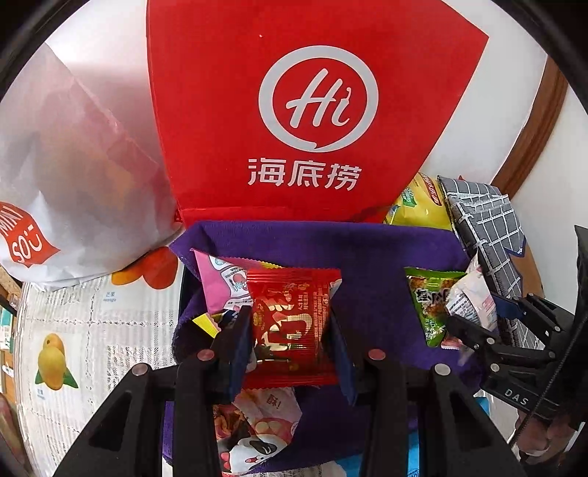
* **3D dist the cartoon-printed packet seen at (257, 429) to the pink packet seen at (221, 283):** 8.9 centimeters
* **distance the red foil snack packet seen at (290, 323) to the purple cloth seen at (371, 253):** 17.6 centimeters
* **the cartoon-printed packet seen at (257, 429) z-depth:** 8.7 centimeters
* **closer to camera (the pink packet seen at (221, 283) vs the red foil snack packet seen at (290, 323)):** The red foil snack packet
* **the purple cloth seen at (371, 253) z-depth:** 24.6 centimeters
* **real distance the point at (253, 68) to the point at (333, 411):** 25.6 centimeters
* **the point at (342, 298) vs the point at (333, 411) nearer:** The point at (333, 411)
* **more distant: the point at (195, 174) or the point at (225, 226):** The point at (225, 226)
